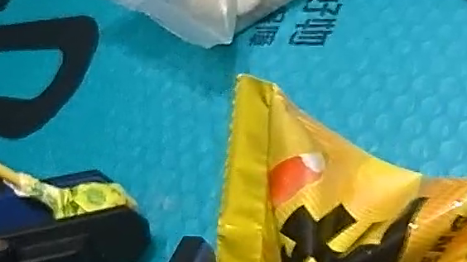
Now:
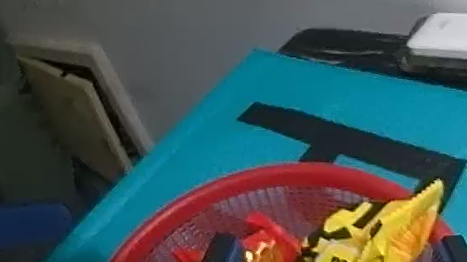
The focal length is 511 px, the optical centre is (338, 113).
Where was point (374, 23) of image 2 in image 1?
out of view
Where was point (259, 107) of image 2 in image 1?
out of view
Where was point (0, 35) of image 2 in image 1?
out of view
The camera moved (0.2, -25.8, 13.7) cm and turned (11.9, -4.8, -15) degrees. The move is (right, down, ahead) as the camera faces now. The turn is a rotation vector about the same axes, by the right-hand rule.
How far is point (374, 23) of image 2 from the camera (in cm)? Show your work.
Match in image 1: out of view, so can't triangulate
Depth ~ 47.8 cm
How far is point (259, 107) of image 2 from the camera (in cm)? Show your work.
Match in image 1: out of view, so can't triangulate
Depth ~ 39.5 cm
